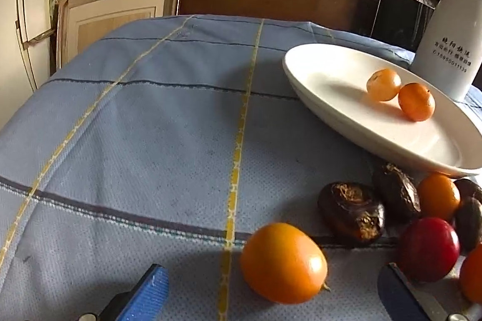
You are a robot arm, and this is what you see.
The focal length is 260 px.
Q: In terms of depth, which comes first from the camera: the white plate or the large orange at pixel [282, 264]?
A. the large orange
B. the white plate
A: A
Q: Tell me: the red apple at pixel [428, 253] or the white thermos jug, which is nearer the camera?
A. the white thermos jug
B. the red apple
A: B
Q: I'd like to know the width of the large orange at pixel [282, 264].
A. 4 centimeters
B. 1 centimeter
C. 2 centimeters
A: A
